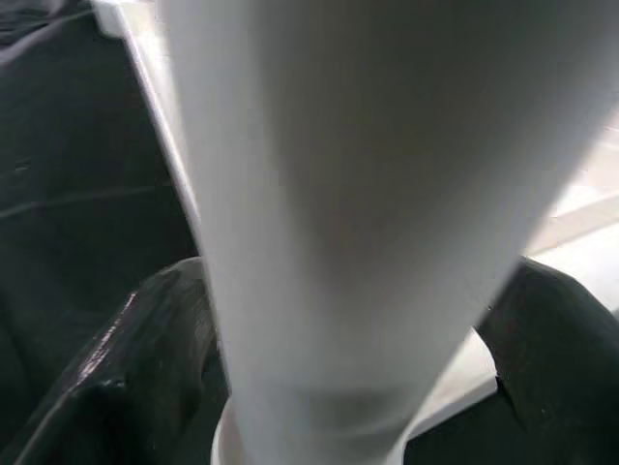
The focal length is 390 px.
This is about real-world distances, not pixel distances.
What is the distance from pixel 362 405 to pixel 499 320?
3.3cm

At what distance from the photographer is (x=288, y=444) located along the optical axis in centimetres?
7.3

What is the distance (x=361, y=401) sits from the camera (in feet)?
0.205

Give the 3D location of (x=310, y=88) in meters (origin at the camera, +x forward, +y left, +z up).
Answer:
(0.045, 0.000, 0.016)

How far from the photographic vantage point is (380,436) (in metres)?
0.071

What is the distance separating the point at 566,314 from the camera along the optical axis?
67mm

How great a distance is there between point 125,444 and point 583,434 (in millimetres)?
67

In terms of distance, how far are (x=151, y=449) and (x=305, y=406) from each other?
24mm

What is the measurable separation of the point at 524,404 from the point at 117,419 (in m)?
0.065

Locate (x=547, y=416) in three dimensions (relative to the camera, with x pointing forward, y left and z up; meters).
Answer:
(0.062, -0.038, -0.030)

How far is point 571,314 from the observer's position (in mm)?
66

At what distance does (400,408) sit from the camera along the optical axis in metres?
0.069

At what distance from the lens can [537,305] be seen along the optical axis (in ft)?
0.233

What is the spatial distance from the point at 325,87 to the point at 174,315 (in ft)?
0.153

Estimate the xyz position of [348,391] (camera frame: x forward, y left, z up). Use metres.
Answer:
(0.062, -0.006, -0.026)

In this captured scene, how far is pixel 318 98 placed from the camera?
0.045 meters

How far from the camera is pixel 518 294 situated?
0.074m
